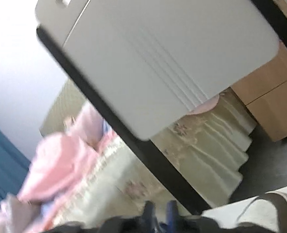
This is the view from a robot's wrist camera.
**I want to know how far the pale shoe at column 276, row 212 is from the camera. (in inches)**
9.9in

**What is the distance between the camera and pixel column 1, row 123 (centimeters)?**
285.8cm

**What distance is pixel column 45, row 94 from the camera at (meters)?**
2.160m

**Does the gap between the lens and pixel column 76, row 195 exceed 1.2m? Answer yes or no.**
No

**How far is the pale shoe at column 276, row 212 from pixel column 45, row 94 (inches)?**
87.2in

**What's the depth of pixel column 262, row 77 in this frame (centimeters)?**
88.4cm

